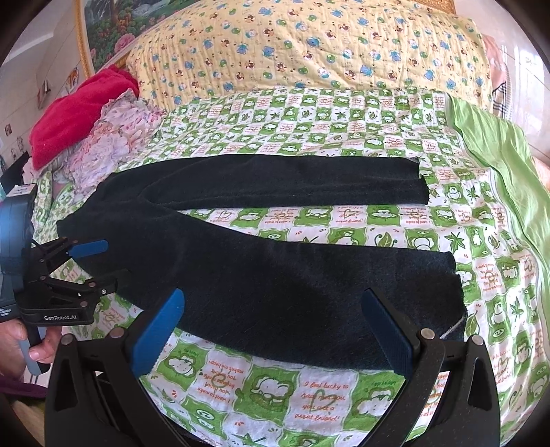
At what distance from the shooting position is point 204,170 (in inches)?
14.00

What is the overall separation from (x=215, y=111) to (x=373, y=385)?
69.1 centimetres

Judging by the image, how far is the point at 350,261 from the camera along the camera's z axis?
179 mm

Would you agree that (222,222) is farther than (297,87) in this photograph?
No

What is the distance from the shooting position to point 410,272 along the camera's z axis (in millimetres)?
152

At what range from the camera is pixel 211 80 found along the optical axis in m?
0.552

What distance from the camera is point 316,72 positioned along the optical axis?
1.519 ft

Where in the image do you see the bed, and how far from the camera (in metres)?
(309,113), 0.460 metres

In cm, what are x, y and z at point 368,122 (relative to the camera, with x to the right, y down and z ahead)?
(22.2, -24.2, 41.7)

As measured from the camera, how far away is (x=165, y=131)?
60.1 centimetres

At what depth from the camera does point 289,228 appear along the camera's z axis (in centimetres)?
24.4

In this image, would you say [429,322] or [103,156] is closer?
[429,322]

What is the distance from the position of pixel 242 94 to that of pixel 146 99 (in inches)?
15.98

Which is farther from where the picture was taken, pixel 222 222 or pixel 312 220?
pixel 222 222

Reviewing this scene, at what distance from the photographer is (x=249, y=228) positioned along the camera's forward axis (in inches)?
10.23

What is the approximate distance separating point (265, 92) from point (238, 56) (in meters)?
0.154

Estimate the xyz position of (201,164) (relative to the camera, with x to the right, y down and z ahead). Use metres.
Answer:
(-0.135, -0.117, 0.370)

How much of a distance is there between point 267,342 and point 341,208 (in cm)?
17.7
